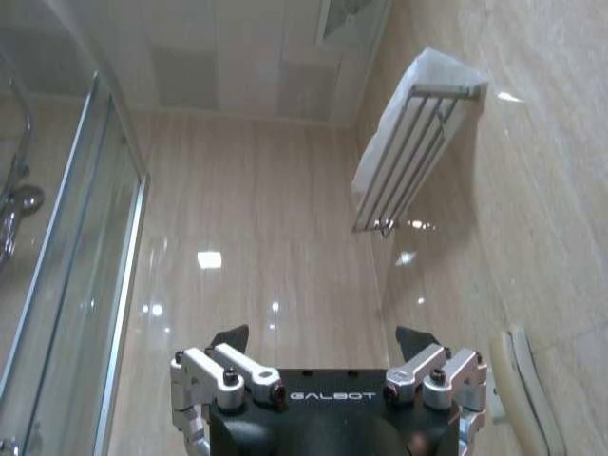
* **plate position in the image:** Not in this picture.
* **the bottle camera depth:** No bottle in view.
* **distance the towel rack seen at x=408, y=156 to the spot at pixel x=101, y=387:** 47.5 inches.
